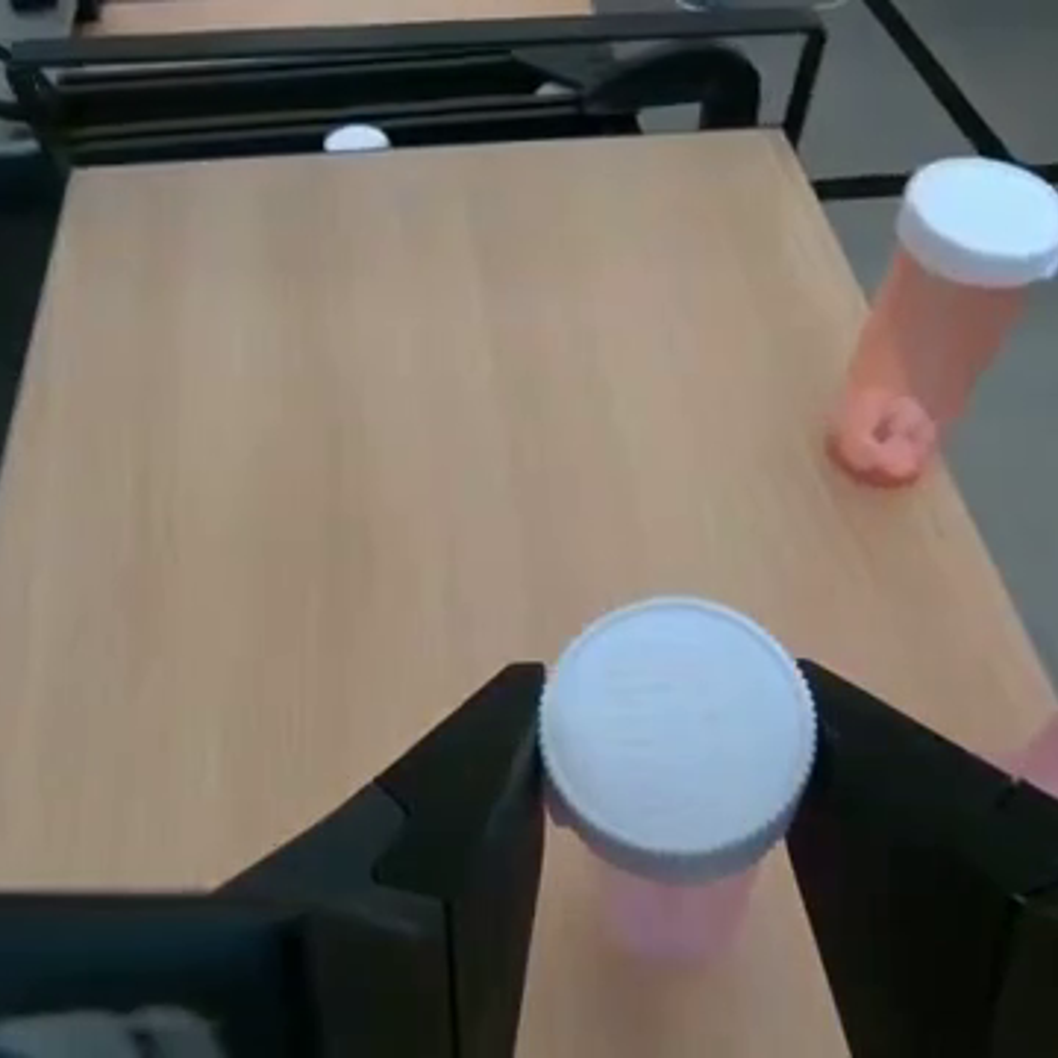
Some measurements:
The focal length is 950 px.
(1) How far does the pink medicine bottle at (980, 216) extend at its longest?
(A) 24.9 centimeters
(B) 10.1 centimeters
(C) 15.8 centimeters
(D) 6.4 centimeters
Solution: (D) 6.4 centimeters
(2) Quick check: width of the pink medicine bottle at (980, 216)?
(A) 2.4 centimeters
(B) 1.3 centimeters
Solution: (A) 2.4 centimeters
(3) Determine the physical width of the white cap at (680, 700).
(A) 8.2 centimeters
(B) 1.5 centimeters
(C) 4.7 centimeters
(D) 2.7 centimeters
Solution: (D) 2.7 centimeters
